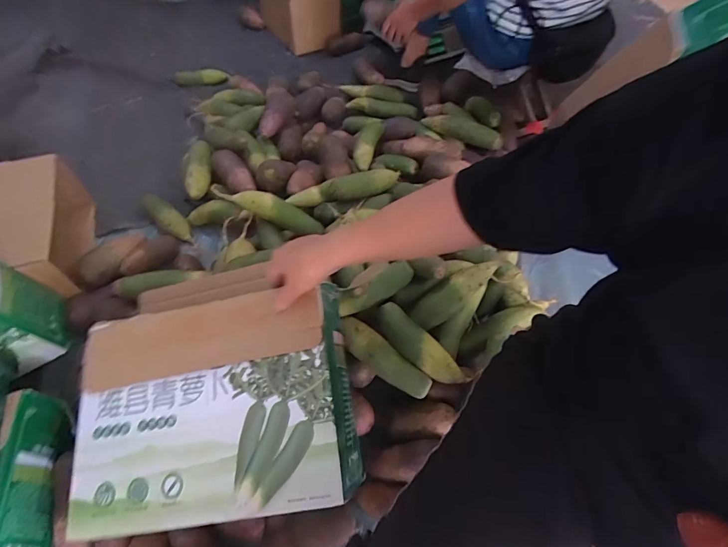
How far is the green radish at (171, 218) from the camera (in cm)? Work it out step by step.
Edges: (143, 197), (193, 242)
Physical span ≈ 17.0 cm
Span in the image = √((193 − 143)² + (242 − 197)²) = 67 px
Focal length ≈ 390 px
Depth = focal length × physical span ÷ span in the image = 390 × 17.0 ÷ 67 = 99.0 cm
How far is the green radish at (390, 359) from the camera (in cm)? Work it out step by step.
Edges: (340, 324), (426, 395)
Physical span ≈ 20.0 cm
Span in the image = √((426 − 340)² + (395 − 324)²) = 112 px
Depth = focal length × physical span ÷ span in the image = 390 × 20.0 ÷ 112 = 69.6 cm
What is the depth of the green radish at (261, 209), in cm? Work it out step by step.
Edges: (213, 188), (309, 234)
Physical span ≈ 23.4 cm
Span in the image = √((309 − 213)² + (234 − 188)²) = 106 px
Depth = focal length × physical span ÷ span in the image = 390 × 23.4 ÷ 106 = 86.1 cm
